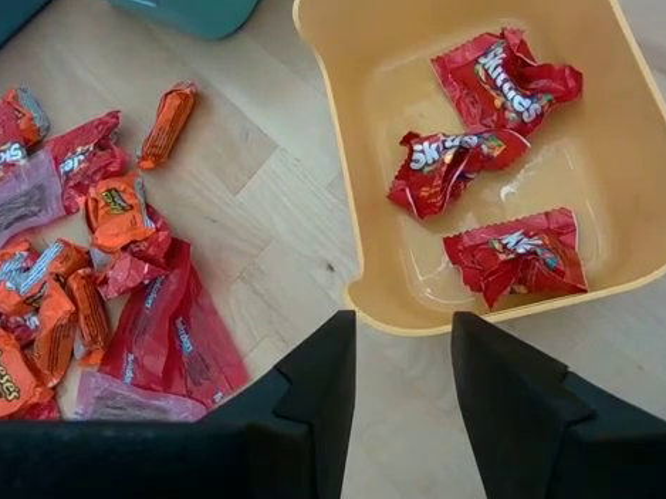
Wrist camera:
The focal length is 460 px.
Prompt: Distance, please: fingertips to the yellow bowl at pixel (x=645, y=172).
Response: Roughly 0.152 meters

